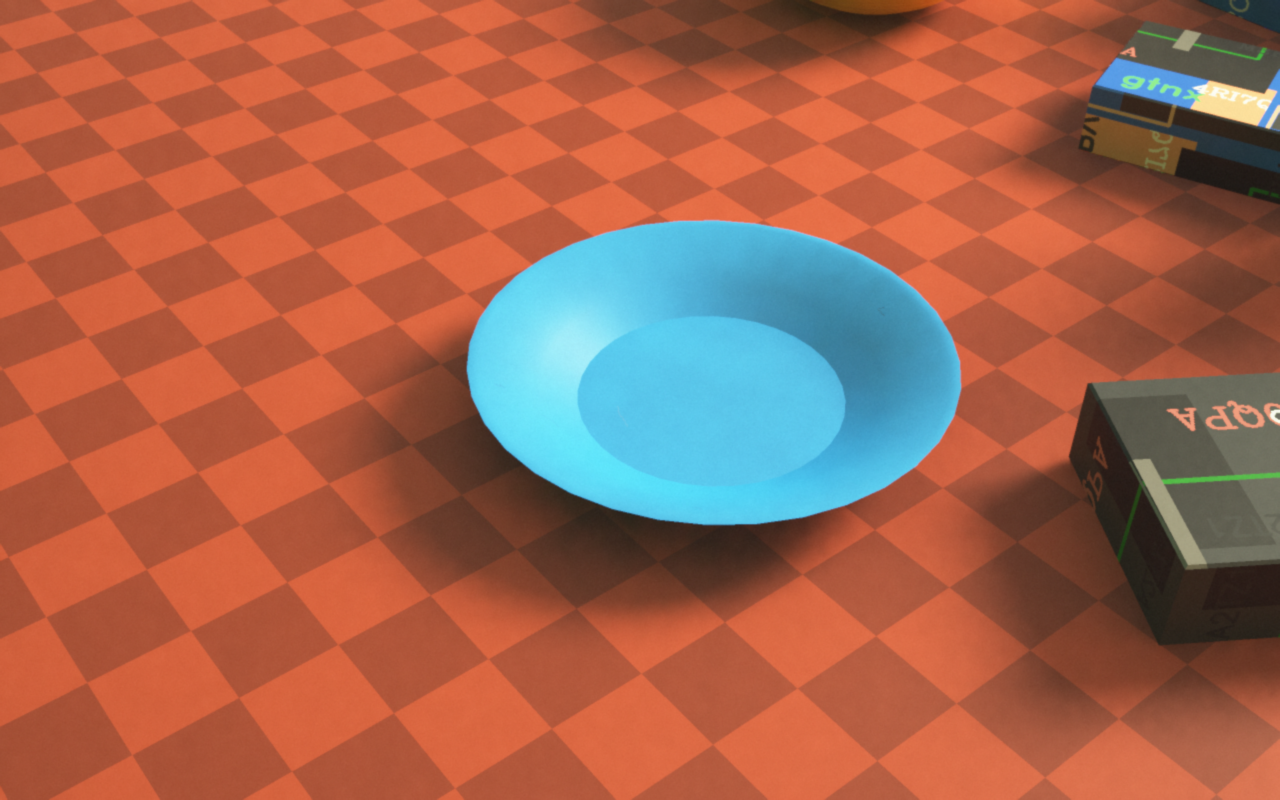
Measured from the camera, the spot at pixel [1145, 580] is 37.6 centimetres away.
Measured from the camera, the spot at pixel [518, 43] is 63.9 centimetres away.
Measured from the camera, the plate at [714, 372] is 45.2 centimetres away.
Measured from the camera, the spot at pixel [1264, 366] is 46.2 centimetres away.
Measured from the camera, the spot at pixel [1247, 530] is 36.2 centimetres away.
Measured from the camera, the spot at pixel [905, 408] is 42.3 centimetres away.
